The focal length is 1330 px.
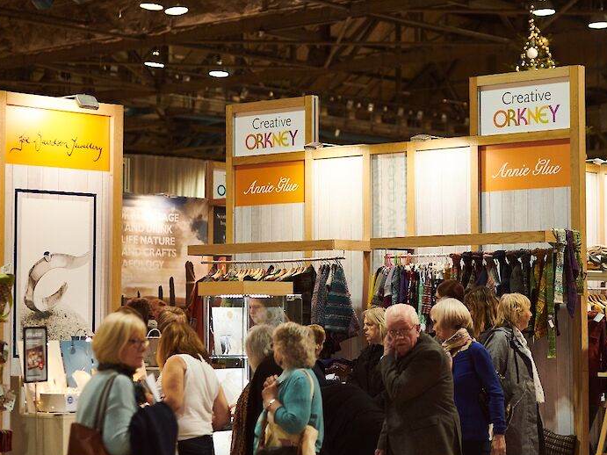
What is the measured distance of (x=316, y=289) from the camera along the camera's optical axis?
31.2 feet

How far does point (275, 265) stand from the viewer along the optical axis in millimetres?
10143

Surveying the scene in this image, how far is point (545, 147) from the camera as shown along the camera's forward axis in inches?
369

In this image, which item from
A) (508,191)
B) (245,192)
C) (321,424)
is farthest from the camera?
(245,192)

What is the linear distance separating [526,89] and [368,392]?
9.24 feet

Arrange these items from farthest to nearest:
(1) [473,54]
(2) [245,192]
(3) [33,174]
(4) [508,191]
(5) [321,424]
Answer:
(1) [473,54], (2) [245,192], (4) [508,191], (3) [33,174], (5) [321,424]

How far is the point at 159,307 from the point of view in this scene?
427 inches

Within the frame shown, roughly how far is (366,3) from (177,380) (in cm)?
831

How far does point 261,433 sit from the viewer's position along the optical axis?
228 inches

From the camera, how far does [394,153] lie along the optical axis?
34.1 ft

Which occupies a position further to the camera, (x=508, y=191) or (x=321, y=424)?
(x=508, y=191)

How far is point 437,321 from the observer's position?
6890 millimetres

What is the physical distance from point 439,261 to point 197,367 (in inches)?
131

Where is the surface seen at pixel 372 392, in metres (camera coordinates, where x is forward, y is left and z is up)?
(7.79, -0.40, -0.97)

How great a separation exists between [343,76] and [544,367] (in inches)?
465

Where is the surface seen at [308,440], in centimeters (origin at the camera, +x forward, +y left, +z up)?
(567, -2, -90)

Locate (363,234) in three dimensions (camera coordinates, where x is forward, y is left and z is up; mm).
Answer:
(10441, -469, -59)

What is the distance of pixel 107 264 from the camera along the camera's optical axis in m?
8.42

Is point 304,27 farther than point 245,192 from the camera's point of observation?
Yes

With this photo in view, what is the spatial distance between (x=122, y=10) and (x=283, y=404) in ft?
30.0

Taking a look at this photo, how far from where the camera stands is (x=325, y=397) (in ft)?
22.3

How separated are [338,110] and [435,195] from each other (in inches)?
399
